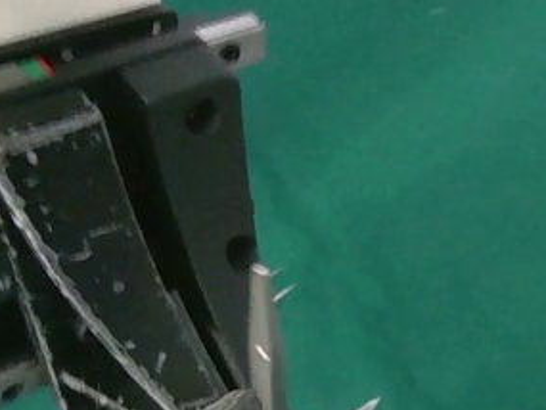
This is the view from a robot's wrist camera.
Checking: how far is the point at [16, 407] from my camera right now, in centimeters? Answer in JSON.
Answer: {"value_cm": 56.6}
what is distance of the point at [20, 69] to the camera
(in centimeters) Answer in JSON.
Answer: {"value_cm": 17.7}
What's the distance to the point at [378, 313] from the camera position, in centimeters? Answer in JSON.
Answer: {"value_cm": 46.4}
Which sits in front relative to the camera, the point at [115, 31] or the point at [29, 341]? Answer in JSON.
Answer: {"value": "point at [115, 31]"}
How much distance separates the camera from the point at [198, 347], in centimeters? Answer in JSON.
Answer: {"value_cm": 19.0}
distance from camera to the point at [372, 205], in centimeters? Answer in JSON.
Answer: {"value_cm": 50.7}
